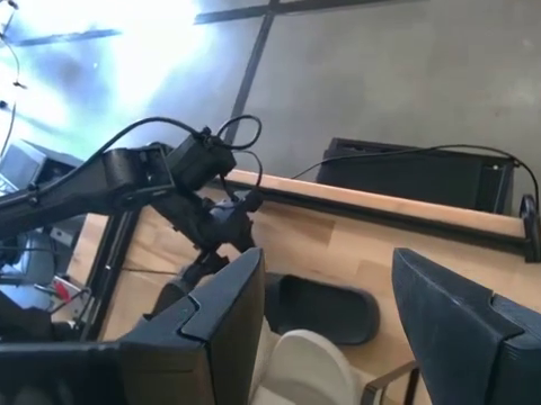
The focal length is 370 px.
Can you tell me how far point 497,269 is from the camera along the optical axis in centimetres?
42.3

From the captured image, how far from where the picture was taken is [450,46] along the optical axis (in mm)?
1418

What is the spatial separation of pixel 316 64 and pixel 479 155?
45.12 inches

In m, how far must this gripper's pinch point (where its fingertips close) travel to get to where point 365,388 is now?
0.23

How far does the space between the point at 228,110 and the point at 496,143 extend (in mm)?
1311

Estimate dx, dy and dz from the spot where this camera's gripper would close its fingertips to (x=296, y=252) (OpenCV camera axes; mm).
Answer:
(23, 61, 473)

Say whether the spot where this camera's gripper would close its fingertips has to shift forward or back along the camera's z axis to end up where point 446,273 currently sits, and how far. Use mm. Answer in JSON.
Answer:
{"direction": "back", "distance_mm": 26}

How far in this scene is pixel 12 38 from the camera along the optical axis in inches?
160.52

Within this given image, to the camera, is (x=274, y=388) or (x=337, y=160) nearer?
(x=274, y=388)

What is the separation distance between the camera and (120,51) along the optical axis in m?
2.79

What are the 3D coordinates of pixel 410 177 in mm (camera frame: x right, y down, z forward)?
(347, -63, 880)

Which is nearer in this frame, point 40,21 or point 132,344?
point 132,344

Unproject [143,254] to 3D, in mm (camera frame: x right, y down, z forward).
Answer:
(-257, 107, 774)

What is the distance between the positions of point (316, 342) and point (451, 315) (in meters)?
0.25

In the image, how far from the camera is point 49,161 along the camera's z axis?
190.1 centimetres

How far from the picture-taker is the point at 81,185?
46.6 cm

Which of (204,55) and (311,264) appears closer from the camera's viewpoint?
(311,264)

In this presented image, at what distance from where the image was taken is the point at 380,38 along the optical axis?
1605mm

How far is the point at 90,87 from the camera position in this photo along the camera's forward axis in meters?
2.88

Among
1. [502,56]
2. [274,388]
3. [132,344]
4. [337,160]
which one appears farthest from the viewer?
[502,56]

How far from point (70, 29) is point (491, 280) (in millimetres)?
3922

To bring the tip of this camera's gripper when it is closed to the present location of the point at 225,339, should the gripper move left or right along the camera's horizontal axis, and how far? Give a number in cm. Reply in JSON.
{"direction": "left", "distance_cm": 2.8}

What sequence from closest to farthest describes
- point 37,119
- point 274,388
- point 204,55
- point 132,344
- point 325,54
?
point 132,344 < point 274,388 < point 325,54 < point 204,55 < point 37,119

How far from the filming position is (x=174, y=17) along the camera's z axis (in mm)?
2540

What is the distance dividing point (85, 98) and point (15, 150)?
3.013ft

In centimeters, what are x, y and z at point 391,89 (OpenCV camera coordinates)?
(51.2, -47.8, 150.7)

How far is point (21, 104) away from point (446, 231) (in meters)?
3.99
